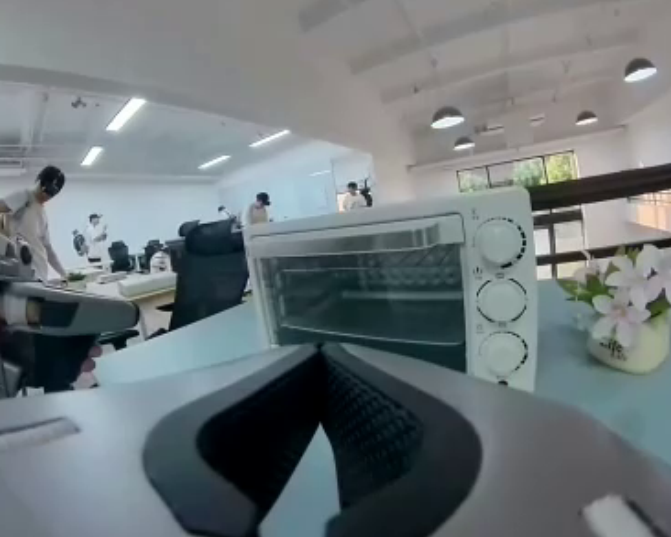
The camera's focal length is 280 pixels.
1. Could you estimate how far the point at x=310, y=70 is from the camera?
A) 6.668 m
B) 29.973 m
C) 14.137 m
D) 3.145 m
D
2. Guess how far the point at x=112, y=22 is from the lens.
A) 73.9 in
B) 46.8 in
B
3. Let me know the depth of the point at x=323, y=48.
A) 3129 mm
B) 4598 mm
A
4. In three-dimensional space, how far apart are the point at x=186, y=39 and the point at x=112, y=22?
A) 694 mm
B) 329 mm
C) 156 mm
A
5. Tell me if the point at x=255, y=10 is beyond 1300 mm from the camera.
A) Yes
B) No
A
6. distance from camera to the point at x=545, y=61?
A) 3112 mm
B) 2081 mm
A
